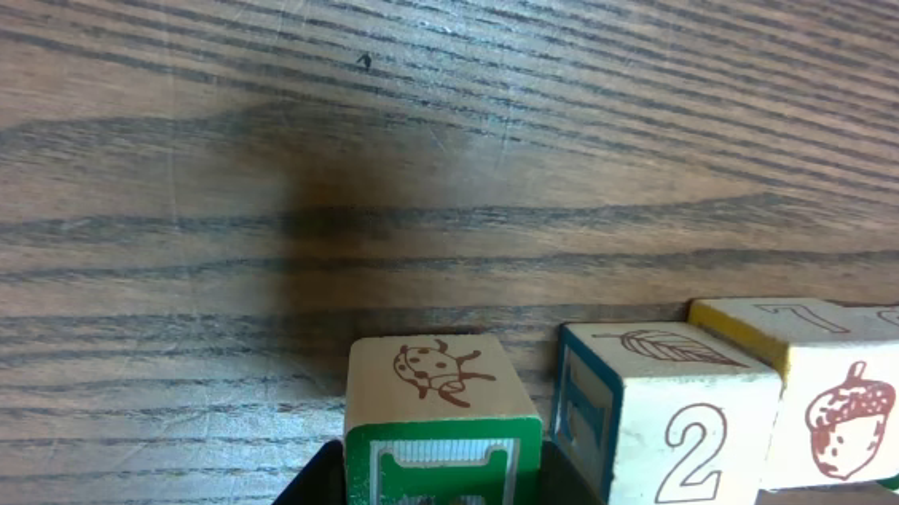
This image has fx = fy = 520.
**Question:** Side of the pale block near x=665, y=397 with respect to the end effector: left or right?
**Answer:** right

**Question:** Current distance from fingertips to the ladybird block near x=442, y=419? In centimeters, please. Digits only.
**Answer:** 2.3

